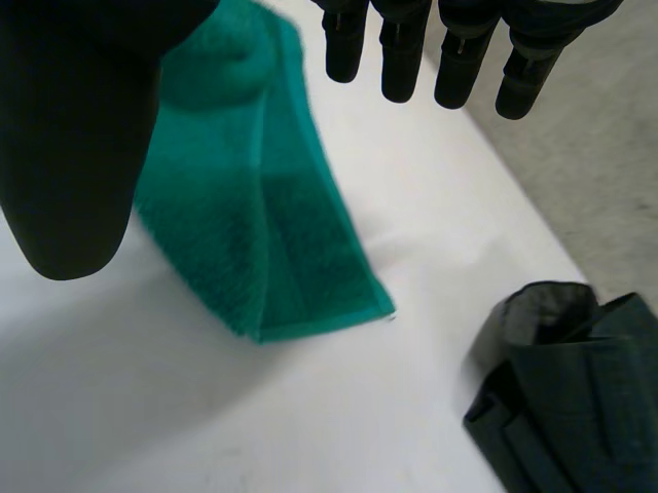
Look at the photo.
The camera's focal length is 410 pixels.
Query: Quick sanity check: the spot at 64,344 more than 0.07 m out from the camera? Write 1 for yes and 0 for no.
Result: 1
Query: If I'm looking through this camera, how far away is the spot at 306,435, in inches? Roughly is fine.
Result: About 7 in from the camera.
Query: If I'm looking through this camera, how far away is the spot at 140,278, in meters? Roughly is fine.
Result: 0.17 m or so.
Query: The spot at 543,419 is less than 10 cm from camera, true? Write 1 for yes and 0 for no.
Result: 0
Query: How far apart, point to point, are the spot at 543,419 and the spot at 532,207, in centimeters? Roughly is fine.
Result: About 44 cm, straight-line.
